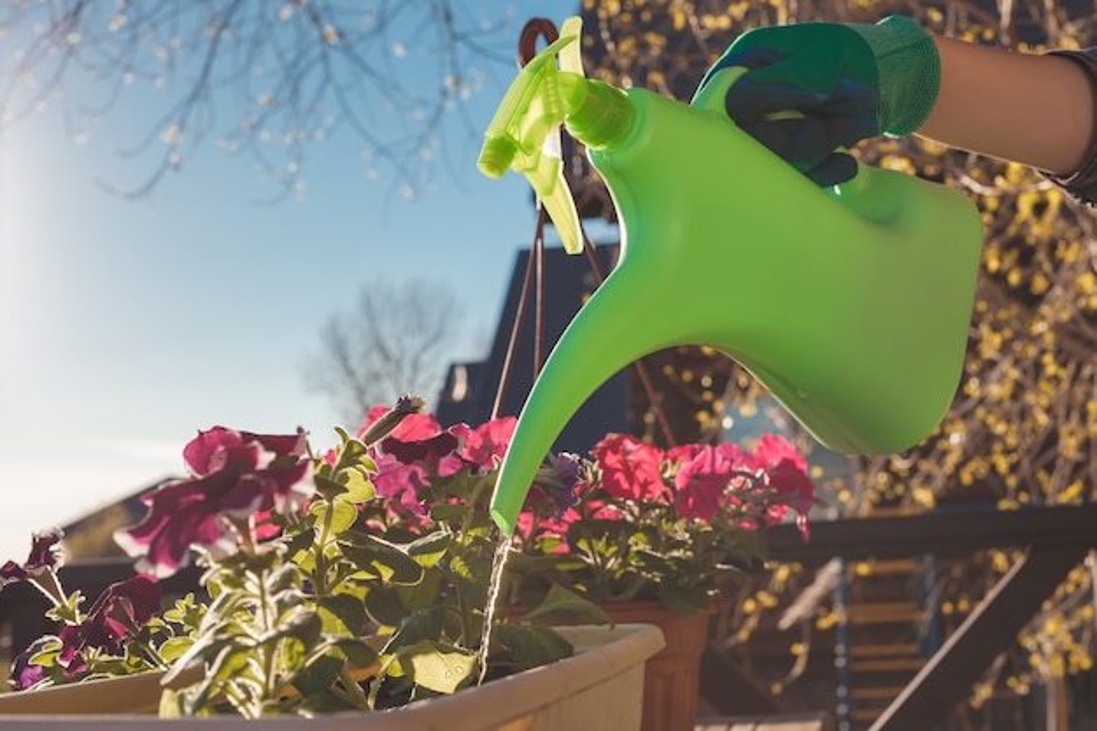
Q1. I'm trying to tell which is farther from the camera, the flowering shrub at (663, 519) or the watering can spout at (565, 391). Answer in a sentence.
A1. When the flowering shrub at (663, 519) and the watering can spout at (565, 391) are compared by camera distance, the farther is the flowering shrub.

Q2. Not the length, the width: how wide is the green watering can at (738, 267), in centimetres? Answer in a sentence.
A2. The real width of the green watering can at (738, 267) is roughly 31.7 centimetres.

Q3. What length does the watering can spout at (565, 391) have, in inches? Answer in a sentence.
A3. The actual length of the watering can spout at (565, 391) is close to 5.9 inches.

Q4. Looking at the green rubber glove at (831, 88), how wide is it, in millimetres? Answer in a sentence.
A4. The span of the green rubber glove at (831, 88) from edge to edge is 104 millimetres.

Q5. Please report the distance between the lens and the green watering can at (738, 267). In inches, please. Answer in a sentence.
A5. The z-distance from the camera to the green watering can at (738, 267) is 41.9 inches.

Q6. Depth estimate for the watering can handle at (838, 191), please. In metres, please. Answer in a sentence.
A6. The estimated depth of the watering can handle at (838, 191) from the camera is 1.213 metres.

